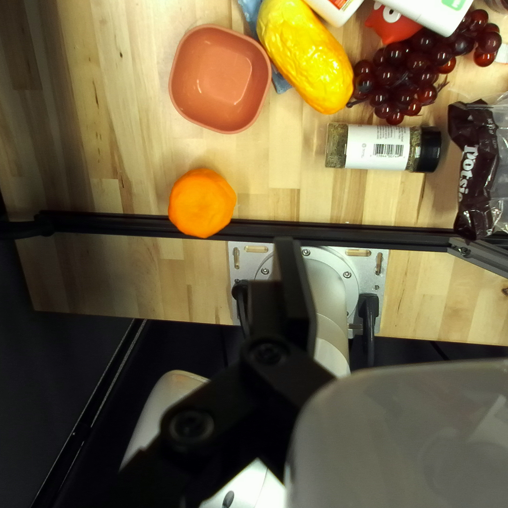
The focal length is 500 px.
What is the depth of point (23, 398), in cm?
73.3
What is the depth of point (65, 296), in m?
0.688
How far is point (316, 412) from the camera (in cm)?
7.4
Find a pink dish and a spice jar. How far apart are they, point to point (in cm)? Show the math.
Pink dish: pixel (222, 64), depth ≈ 48.9 cm
Spice jar: pixel (366, 147), depth ≈ 47.3 cm
Gap in the image plane ≈ 16.1 cm
Depth gap = 48.9 - 47.3 = 1.6 cm
Distance = √(gap in the image plane² + depth gap²) = √(16.1² + 1.6²) = 16.2 cm
